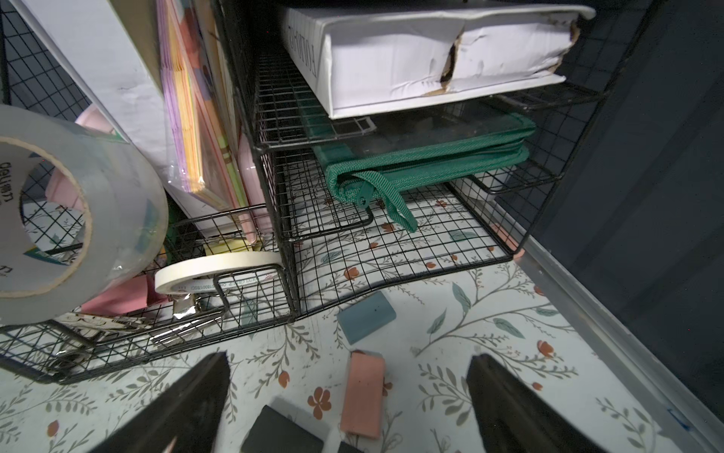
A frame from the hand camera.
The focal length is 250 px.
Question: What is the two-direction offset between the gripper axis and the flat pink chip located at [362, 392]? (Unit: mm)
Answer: Right: 7 mm, down: 83 mm.

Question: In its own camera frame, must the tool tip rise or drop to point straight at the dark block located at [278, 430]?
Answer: Down.

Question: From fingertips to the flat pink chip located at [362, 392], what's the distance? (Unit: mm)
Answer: 93 mm.

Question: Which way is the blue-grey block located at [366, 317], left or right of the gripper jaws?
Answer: Right.

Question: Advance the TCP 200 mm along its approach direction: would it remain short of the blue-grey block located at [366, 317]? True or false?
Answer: False.

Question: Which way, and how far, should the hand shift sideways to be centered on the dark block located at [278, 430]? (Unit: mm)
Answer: Left: 45 mm.

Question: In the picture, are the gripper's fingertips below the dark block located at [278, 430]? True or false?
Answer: False.

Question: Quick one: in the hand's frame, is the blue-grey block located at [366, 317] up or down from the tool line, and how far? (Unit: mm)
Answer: Down: 71 mm.

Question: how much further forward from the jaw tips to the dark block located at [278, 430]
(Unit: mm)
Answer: 24 mm.

